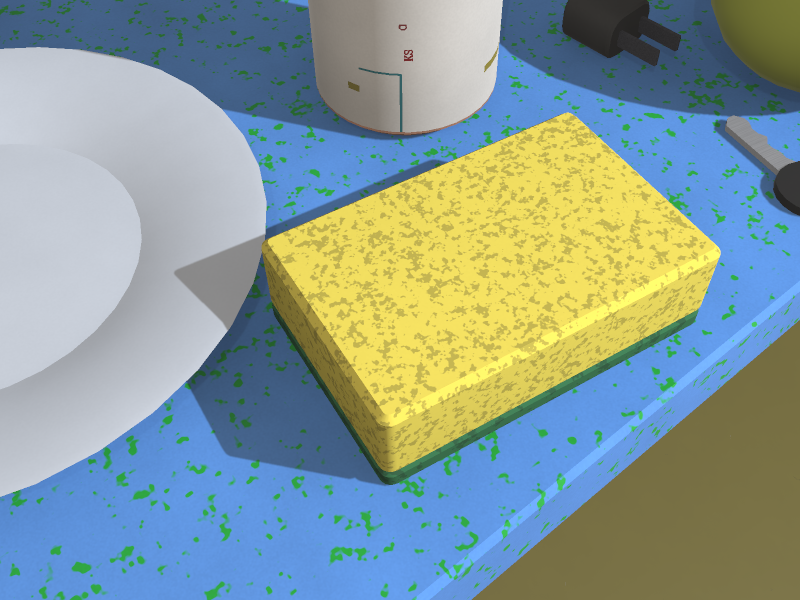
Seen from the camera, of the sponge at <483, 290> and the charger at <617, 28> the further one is the charger.
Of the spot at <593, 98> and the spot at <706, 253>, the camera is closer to the spot at <706, 253>.
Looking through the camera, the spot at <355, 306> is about 238 millimeters away.
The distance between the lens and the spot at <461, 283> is 242 millimeters.
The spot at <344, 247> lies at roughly 251 millimeters from the camera.
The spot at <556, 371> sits 245 millimeters from the camera.
